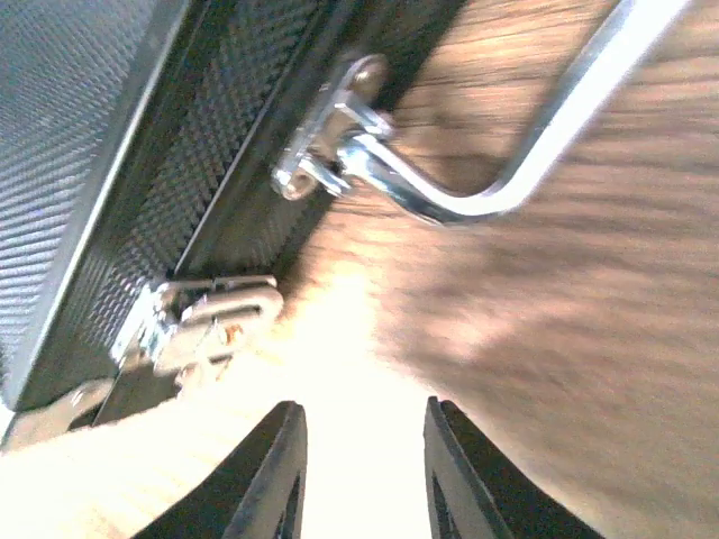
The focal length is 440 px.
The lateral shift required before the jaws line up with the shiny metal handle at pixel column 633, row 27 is five centimetres right.
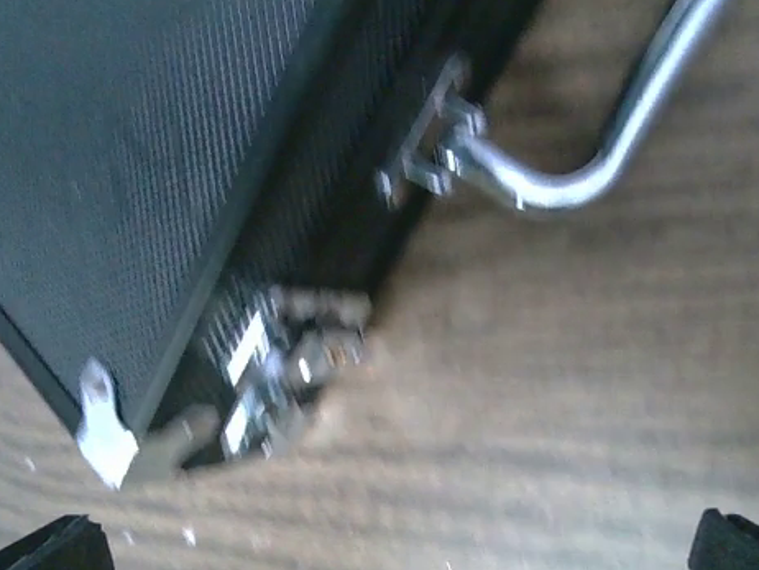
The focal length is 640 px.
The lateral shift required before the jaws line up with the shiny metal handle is three centimetres right.
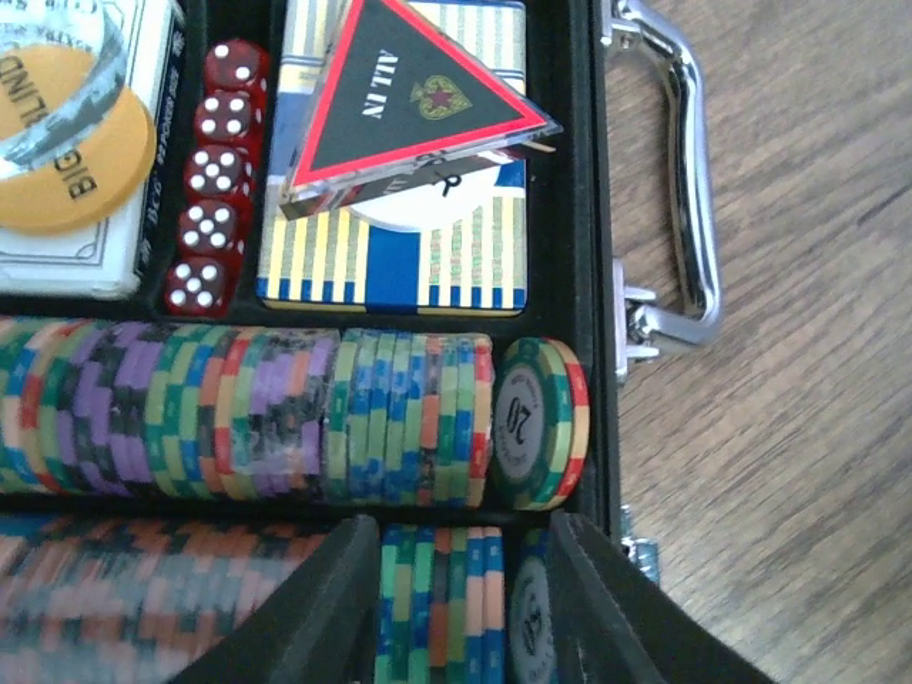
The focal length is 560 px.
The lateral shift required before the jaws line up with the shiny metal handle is five centimetres right.
